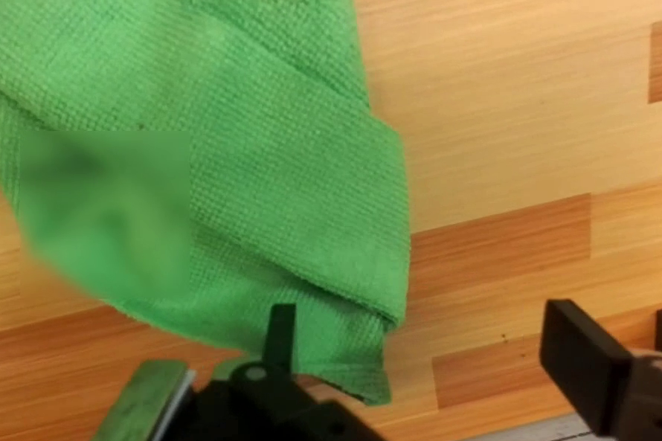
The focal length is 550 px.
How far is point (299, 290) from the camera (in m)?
0.196
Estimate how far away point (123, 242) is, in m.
0.184
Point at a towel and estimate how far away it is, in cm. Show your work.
Location: (274, 164)
Edge pixels: (9, 202), (407, 202)
Apparent size = 407 − 9 = 398 px
Physical size ≈ 13.3 cm
Distance from the camera = focal length × physical size ÷ apparent size = 550 × 13.3 ÷ 398 = 18.4 cm
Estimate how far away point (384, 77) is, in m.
0.192
